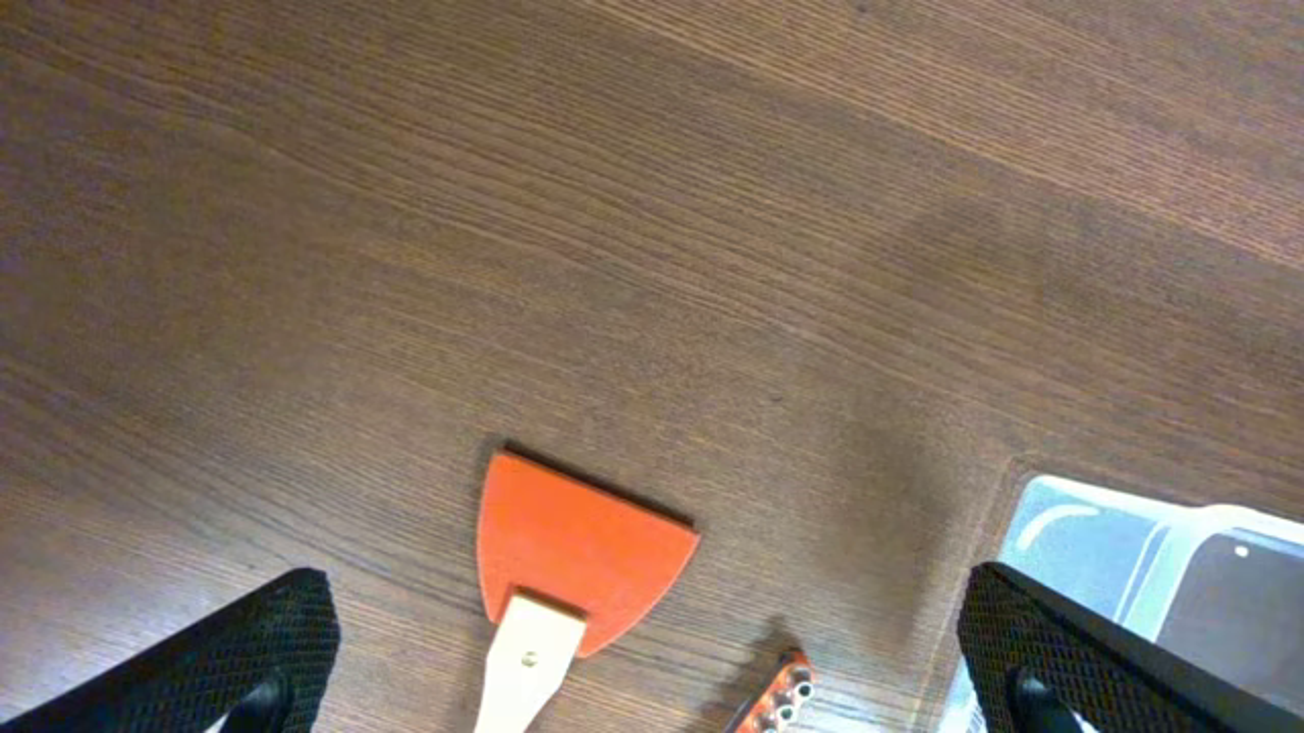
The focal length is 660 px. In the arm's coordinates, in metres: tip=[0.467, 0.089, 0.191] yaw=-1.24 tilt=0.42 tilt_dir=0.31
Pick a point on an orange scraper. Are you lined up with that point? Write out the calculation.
Orange scraper: at (581, 552)
Going straight down, the gripper lands at: (648, 427)
Error right in the image ≈ -0.029 m
Error up in the image ≈ -0.056 m
Image right, in the arm's axes = (cos(yaw), sin(yaw)) = (cos(-1.24), sin(-1.24)) = (0.325, -0.946)
Image up, in the arm's axes = (-sin(yaw), cos(yaw)) = (0.946, 0.325)
Move = error right × image right + error up × image up = -0.029 × (0.325, -0.946) + (-0.056) × (0.946, 0.325) = (-0.062, 0.009) m
New position = tip + move = (0.467, 0.089) + (-0.062, 0.009) = (0.405, 0.098) m
Length of the move = √((-0.062)² + 0.009²) = 0.063 m
Lined up (within 0.02 m)? 0.063 ≥ 0.02, so no
